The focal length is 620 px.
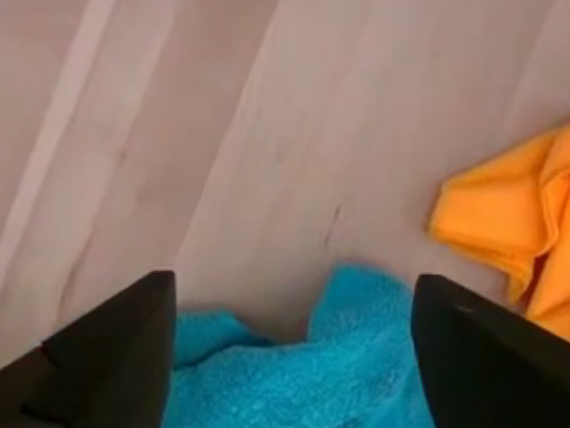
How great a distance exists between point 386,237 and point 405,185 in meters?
0.03

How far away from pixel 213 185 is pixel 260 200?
0.03m

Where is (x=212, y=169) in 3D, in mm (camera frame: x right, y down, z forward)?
(-41, -24, 340)

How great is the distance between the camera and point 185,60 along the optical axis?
330 millimetres

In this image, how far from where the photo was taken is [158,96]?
331 millimetres

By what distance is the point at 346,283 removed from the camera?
13.44 inches

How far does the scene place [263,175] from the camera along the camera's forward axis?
1.126 feet

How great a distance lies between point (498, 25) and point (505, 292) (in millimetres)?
150

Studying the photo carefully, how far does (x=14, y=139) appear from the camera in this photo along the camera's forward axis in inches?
12.81

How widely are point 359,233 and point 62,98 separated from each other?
0.589ft

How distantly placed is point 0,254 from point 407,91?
0.24 meters

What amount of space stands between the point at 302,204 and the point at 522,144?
12.5 cm

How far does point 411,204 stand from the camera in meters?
0.35

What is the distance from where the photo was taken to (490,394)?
0.08 metres

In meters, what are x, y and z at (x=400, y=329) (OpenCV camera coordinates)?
(0.058, 0.059, 0.326)

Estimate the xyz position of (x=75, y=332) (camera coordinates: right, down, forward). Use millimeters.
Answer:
(-27, 15, 78)

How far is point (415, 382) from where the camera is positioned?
359 mm

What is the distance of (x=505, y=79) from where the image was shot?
35.0 cm
